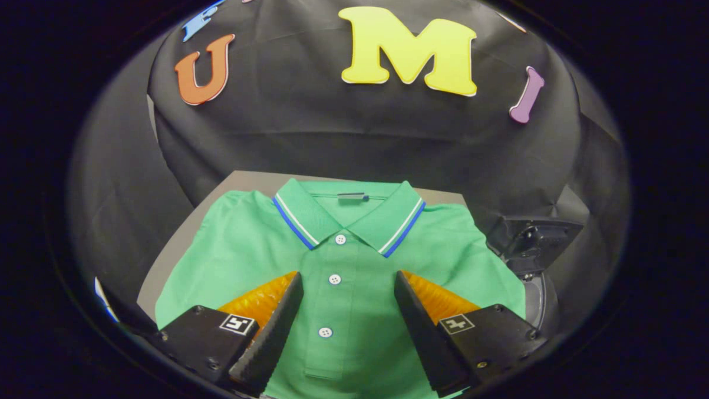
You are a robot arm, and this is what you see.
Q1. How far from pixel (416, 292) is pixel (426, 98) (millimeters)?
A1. 520 millimeters

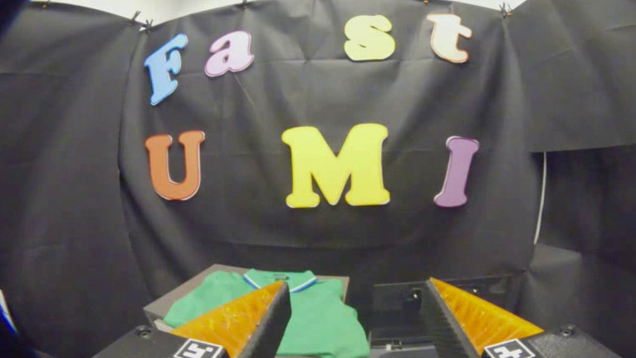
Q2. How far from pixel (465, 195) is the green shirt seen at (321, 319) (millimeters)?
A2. 739 millimeters

